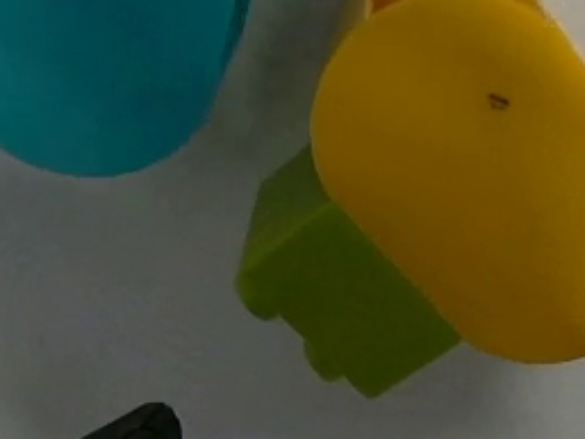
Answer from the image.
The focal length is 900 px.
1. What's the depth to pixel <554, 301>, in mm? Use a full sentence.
The depth of pixel <554, 301> is 131 mm.
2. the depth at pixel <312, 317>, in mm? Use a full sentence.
The camera sees pixel <312, 317> at a depth of 138 mm.
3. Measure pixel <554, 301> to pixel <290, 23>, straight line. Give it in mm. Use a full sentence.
The Euclidean distance from pixel <554, 301> to pixel <290, 23> measures 62 mm.
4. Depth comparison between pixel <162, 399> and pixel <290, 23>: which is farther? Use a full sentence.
Between pixel <290, 23> and pixel <162, 399>, the one that lies farther from the camera is pixel <162, 399>.
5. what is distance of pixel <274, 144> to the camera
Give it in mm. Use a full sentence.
The z-distance from the camera to pixel <274, 144> is 160 mm.
